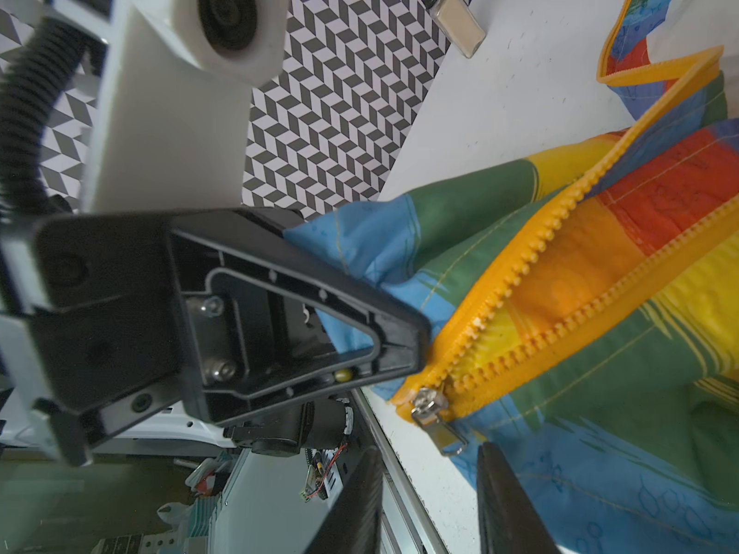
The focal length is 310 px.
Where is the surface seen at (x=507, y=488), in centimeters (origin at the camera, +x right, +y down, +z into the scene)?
(3.2, 4.6, 6.4)

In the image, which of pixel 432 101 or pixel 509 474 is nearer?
pixel 509 474

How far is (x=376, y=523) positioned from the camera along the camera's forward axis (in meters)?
0.073

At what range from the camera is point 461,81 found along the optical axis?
22.29 inches

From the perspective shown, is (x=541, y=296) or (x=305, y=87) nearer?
(x=541, y=296)

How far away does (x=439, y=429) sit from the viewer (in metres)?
0.090

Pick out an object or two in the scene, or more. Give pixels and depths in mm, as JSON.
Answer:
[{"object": "silver slider", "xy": [426, 407], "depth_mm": 91}]

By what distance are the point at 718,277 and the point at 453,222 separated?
0.259 ft

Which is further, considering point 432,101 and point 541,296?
point 432,101

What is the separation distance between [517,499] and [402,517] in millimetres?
340

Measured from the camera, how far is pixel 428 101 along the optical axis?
2.147 ft

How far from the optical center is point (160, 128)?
0.368 ft

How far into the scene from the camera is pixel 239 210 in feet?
0.412

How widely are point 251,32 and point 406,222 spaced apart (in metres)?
0.073

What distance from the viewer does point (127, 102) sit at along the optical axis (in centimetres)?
10.3

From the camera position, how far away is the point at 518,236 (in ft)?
0.271

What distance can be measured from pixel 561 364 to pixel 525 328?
16mm

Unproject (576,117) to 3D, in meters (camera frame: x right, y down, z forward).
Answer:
(0.225, -0.163, 0.309)
